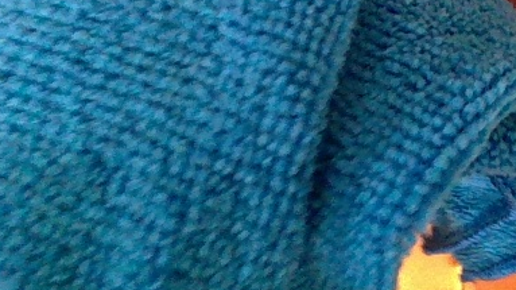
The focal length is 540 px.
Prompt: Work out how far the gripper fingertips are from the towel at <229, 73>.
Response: 5.1 centimetres

